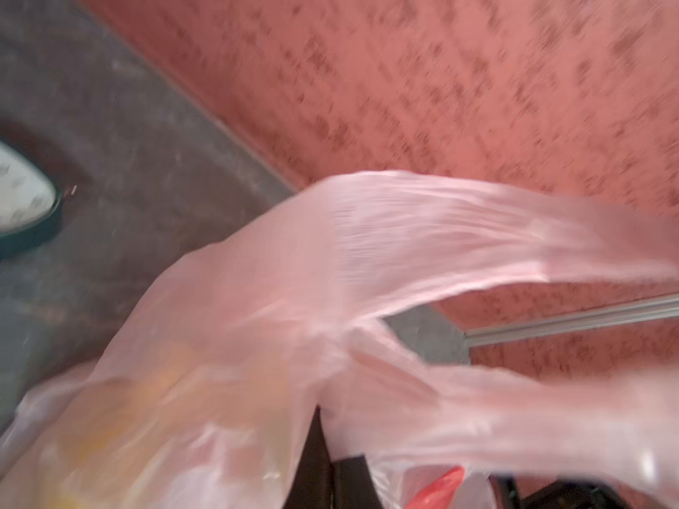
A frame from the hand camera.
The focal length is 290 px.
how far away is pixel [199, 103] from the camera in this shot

Around 41.1 cm.

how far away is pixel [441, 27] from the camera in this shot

Around 32.2 cm.

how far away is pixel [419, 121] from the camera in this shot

Around 40.8 cm.

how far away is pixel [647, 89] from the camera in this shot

Around 34.2 cm.

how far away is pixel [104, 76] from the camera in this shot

Around 32.2 cm.

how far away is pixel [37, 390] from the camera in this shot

Around 21.5 cm.

